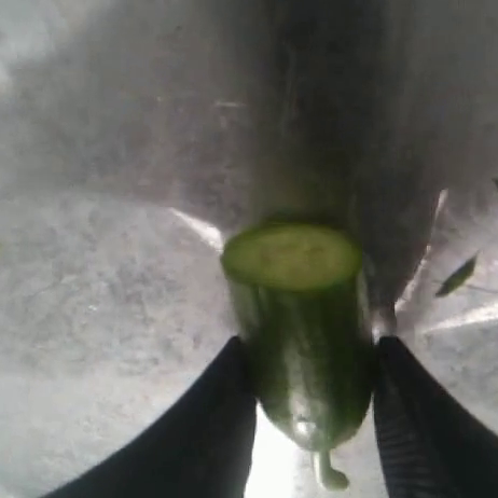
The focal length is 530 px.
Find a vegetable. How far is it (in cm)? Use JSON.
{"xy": [294, 313], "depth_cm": 9.4}
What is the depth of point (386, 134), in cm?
9.6
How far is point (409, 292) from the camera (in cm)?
11.3
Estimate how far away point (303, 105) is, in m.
0.095
